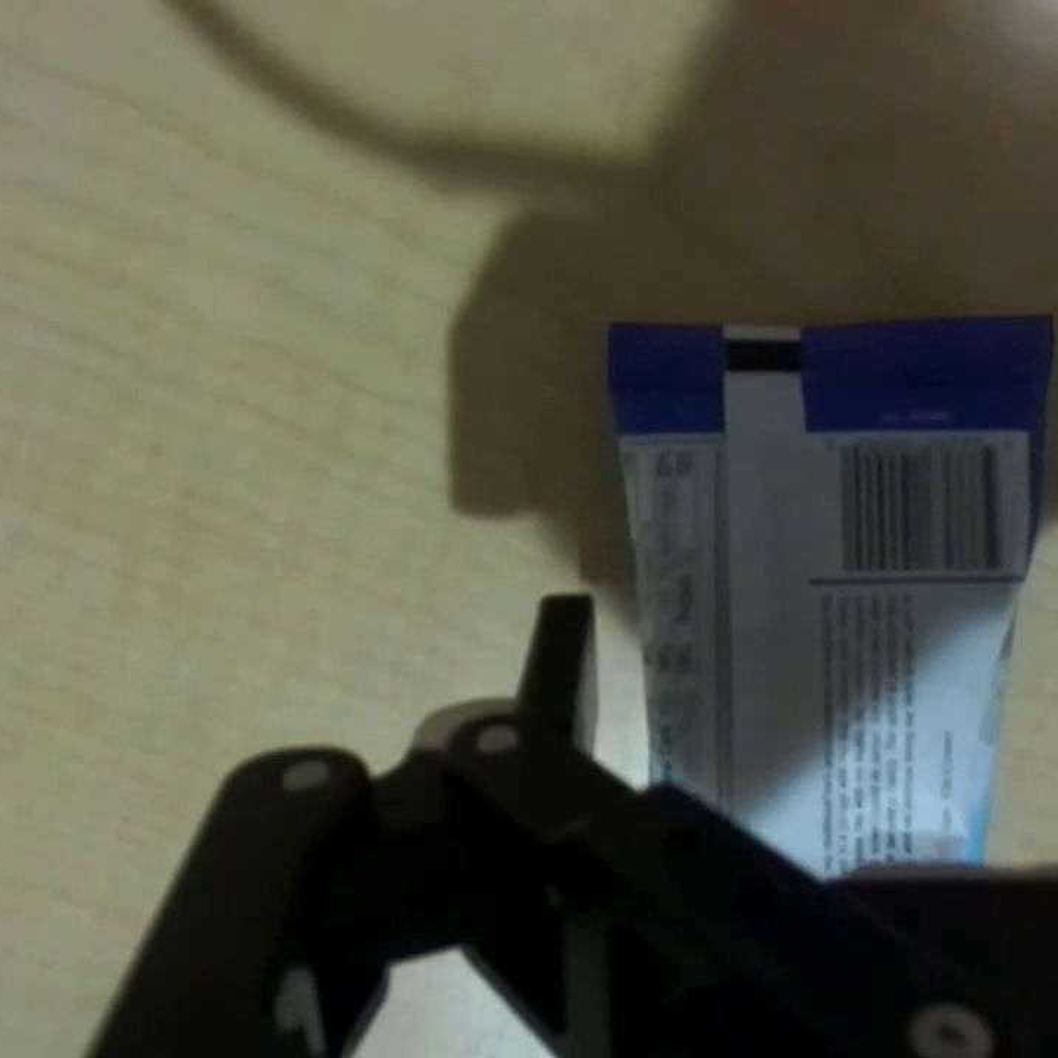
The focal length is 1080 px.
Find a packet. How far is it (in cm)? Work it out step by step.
Position in the image: (830, 445)
Edges: (639, 601), (1018, 595)
Size in pixels = sqrt((1018 - 639)^2 + (601 - 595)^2) = 379 px
True size: about 6.1 cm
Distance from the camera = focal length * true size / size in pixels = 1080 * 6.1 / 379 = 17.4 cm
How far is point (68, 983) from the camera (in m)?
0.199
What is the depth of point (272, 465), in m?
0.186
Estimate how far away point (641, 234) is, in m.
0.180
